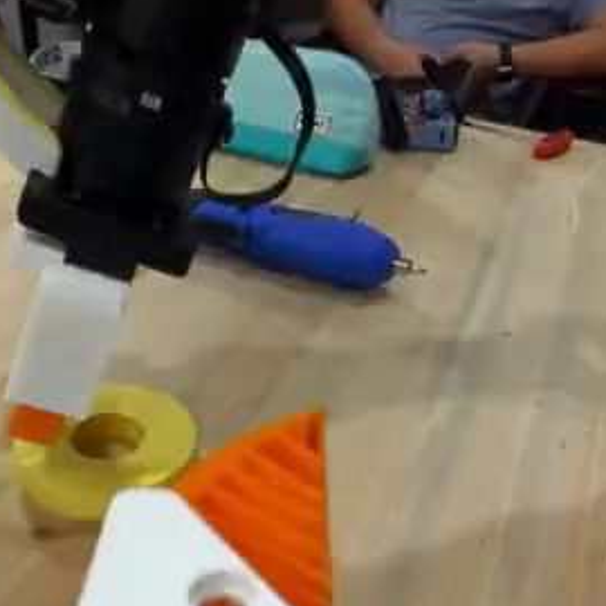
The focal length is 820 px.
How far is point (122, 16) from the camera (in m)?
0.279
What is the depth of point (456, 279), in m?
0.620
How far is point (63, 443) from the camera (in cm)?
40.5
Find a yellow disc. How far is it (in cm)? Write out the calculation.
Position in the image: (120, 450)
Opposite edges: (34, 499), (181, 404)
Size in the image = √((181 − 34)² + (499 − 404)²) = 175 px
Physical size ≈ 9.0 cm
Depth = focal length × physical size ÷ size in the image = 820 × 9.0 ÷ 175 = 42.2 cm
